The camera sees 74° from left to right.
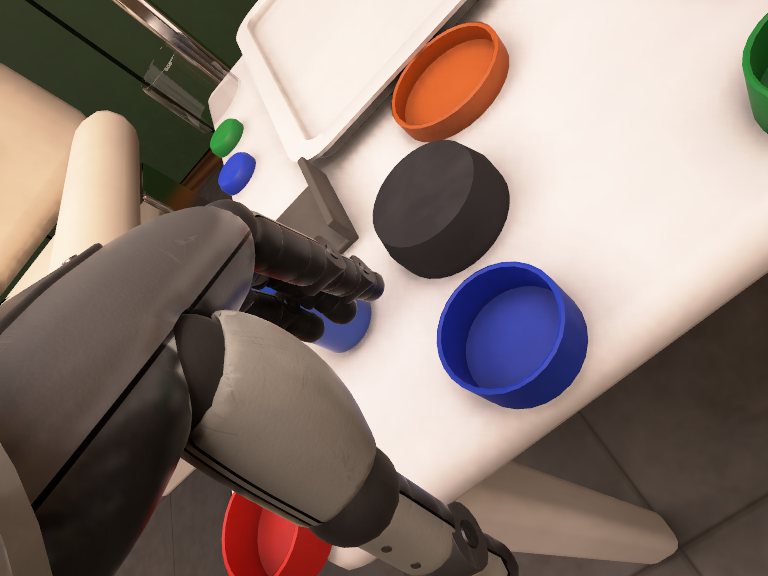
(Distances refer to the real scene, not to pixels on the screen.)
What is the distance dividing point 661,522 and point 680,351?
312 mm

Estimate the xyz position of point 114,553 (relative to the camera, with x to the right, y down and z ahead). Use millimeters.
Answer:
(-30, 30, 57)

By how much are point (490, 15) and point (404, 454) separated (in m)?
0.37

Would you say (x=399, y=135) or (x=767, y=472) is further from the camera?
(x=767, y=472)

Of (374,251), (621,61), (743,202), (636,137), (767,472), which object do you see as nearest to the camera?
(743,202)

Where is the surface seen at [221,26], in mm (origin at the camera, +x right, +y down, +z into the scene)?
(-726, -1168, 2270)

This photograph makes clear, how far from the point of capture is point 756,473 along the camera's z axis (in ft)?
2.68

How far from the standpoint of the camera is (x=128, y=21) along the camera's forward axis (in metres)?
2.14

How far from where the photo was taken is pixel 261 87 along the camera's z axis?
2.101 feet

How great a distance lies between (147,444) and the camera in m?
0.06

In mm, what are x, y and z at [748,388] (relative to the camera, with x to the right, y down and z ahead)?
(623, 172, 868)

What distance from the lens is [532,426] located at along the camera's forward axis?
285 mm

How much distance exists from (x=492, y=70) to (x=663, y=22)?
113mm

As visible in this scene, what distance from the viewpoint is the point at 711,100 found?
0.923 ft

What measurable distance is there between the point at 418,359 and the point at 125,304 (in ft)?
0.92

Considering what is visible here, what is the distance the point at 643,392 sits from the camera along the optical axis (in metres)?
0.97

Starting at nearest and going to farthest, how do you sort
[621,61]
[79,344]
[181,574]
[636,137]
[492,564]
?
[79,344] < [492,564] < [636,137] < [621,61] < [181,574]

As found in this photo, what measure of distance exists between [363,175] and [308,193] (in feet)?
0.21

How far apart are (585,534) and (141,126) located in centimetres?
255.1

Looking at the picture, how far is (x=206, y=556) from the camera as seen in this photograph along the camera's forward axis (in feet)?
5.14

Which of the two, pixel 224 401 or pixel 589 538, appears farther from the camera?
pixel 589 538

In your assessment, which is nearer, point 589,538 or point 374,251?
point 374,251

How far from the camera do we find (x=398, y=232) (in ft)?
1.12
